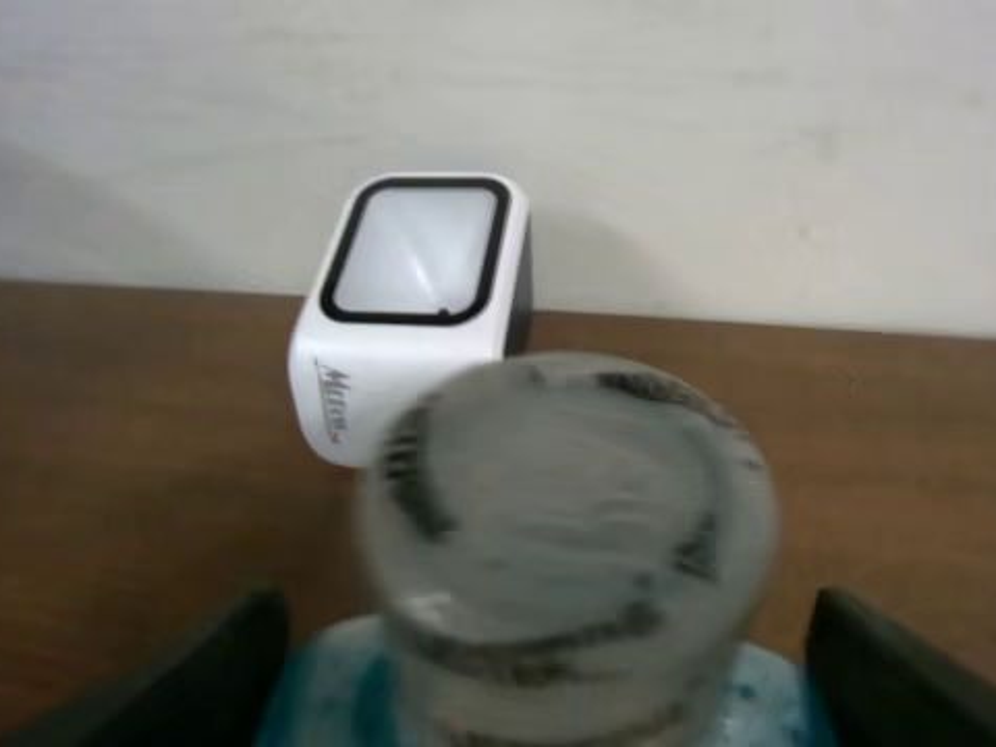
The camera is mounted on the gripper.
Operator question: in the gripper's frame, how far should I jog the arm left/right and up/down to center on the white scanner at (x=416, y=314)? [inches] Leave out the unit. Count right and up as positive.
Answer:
(-2.1, -0.8)
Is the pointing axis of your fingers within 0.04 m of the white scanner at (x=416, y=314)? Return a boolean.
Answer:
False
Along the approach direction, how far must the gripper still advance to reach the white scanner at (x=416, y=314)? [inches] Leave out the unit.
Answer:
7.2
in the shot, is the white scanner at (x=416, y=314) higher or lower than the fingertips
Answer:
Higher
